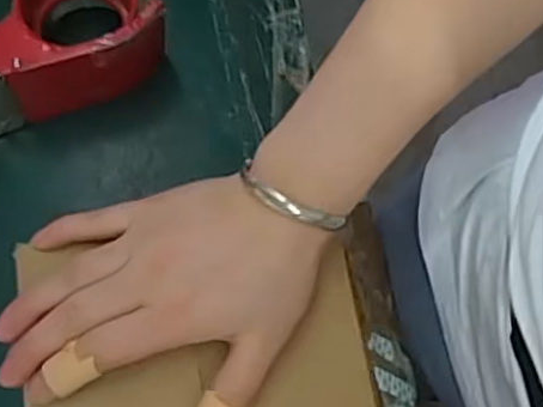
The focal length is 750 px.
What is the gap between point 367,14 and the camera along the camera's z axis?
337 mm

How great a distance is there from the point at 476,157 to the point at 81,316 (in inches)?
8.25

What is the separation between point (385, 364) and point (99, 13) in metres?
0.330

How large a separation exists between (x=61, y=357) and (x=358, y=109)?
17.8 centimetres

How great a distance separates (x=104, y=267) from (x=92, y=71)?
0.180 metres

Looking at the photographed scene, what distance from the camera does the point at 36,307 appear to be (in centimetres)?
35.9

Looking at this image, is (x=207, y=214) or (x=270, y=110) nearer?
(x=207, y=214)

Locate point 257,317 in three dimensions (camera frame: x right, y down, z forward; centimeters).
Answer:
(-0.6, 5.3, 35.4)

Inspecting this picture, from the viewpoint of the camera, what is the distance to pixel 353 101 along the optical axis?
345 millimetres

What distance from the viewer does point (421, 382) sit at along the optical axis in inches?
18.90

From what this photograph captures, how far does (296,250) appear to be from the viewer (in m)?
0.357

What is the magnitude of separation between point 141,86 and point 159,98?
15 mm

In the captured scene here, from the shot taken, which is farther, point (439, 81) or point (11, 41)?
point (11, 41)

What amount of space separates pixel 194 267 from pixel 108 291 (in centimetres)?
4.2

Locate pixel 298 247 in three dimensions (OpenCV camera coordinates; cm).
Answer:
(1.3, 2.1, 35.6)

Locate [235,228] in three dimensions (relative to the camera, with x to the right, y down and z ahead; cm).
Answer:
(-1.7, 1.1, 35.4)

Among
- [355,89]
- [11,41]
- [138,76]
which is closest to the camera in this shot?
[355,89]

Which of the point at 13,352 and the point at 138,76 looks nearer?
the point at 13,352

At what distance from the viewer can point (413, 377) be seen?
0.473 m

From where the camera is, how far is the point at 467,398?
1.349ft

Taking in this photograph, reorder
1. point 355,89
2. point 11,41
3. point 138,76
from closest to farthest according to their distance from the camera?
point 355,89 → point 11,41 → point 138,76

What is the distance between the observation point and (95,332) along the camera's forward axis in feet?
1.139

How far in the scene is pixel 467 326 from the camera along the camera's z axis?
392mm
